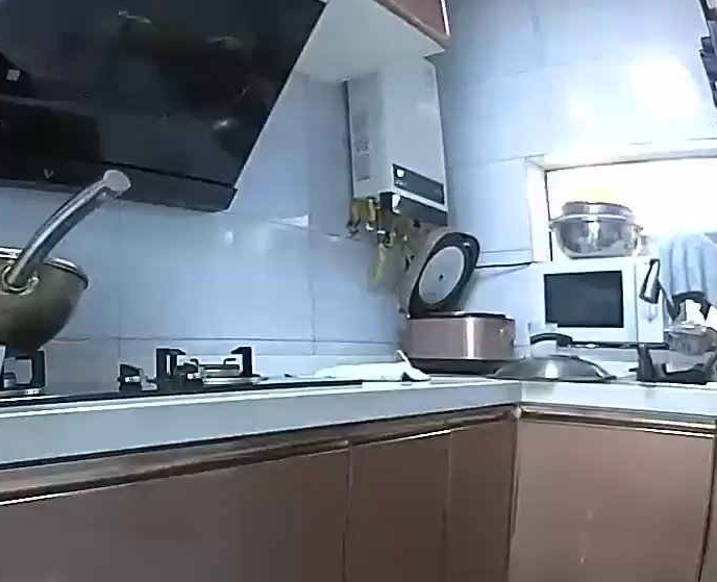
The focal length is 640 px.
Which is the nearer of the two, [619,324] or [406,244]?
[619,324]

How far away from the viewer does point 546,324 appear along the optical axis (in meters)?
1.889

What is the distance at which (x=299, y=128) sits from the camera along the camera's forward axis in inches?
68.21

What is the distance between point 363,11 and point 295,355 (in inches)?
34.44

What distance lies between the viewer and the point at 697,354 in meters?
1.561

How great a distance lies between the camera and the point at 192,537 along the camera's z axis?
650 millimetres

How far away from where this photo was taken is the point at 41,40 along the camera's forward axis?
2.659 feet

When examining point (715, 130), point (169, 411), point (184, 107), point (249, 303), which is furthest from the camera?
point (715, 130)

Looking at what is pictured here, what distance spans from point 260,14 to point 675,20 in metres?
1.364

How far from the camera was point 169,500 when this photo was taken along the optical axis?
2.063 ft

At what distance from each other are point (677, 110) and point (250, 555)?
1.758 m

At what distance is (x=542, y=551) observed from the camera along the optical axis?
1.277 metres

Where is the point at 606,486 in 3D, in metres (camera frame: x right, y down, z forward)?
(0.527, 0.372, 1.216)

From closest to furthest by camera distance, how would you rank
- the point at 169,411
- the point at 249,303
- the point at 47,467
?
the point at 47,467, the point at 169,411, the point at 249,303

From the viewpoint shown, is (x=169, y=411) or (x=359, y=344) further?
(x=359, y=344)

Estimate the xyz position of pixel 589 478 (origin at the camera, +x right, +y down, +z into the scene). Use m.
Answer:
(0.495, 0.361, 1.240)

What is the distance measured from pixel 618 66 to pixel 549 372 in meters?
1.093

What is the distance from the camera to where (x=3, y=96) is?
35.77 inches

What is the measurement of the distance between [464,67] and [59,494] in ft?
6.596

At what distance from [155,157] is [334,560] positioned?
0.838 meters

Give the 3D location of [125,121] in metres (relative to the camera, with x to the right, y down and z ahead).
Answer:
(-0.412, -0.331, 1.111)

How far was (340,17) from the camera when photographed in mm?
1434
